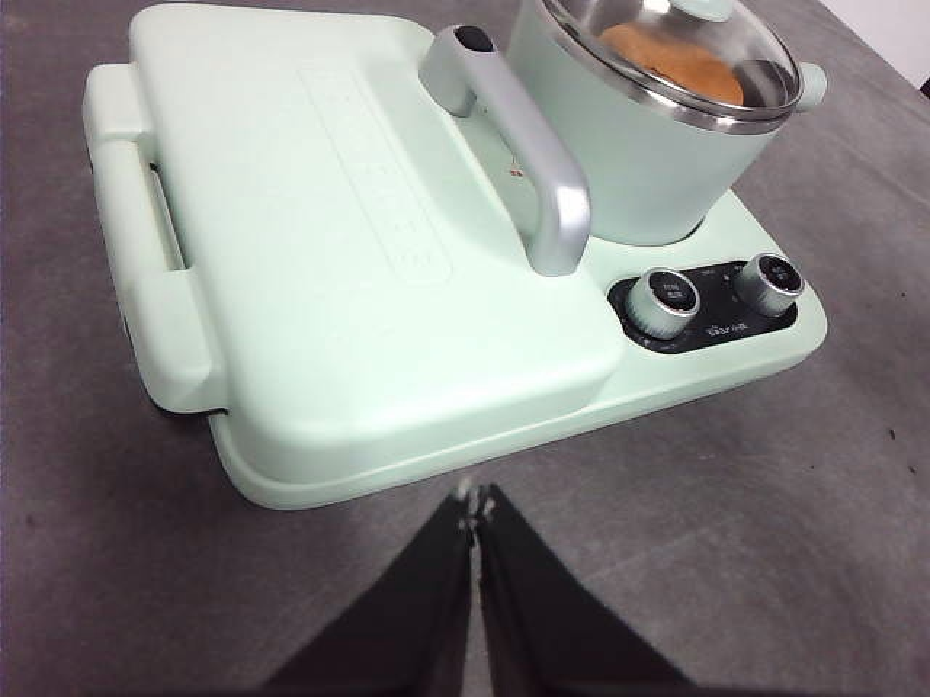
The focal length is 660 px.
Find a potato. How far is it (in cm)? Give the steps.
Location: (673, 61)
Opposite edges: (604, 32), (741, 87)
Size in pixels = sqrt((741 - 604)**2 + (87 - 32)**2) = 148 px
True size ~ 8.1 cm
Distance = focal length * true size / size in pixels = 660 * 8.1 / 148 = 36.1 cm
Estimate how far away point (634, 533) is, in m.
0.335
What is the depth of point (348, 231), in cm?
27.2
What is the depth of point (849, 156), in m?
0.667
